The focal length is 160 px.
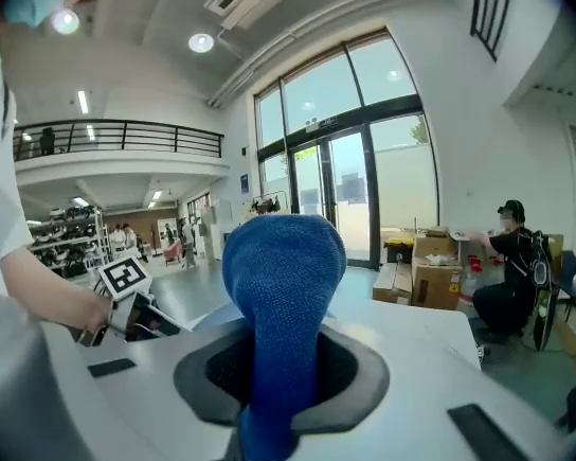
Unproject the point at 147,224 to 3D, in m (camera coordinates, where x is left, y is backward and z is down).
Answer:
(5.481, -5.057, -0.286)

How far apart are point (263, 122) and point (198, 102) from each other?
2.157 meters

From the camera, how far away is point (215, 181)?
4744 millimetres

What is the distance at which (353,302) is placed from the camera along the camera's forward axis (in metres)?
0.468

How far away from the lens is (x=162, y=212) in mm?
5504

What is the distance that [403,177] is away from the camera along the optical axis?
2.038 meters

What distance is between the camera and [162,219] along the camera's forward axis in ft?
18.092

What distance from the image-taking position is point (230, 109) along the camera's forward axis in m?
3.909

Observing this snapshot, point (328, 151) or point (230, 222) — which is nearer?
point (328, 151)

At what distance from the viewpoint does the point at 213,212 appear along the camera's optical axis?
439.8cm

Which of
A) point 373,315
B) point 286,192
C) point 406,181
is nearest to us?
point 373,315

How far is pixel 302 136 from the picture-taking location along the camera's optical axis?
2.914 meters

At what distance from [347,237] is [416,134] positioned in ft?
6.599

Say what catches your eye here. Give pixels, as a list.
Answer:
- cloth [281, 285]

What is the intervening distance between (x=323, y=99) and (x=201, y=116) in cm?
339.1

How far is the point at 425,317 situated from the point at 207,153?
16.591ft

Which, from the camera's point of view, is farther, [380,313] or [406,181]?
[406,181]

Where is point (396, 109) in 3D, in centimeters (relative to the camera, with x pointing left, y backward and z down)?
(-166.8, -185.7, -186.5)
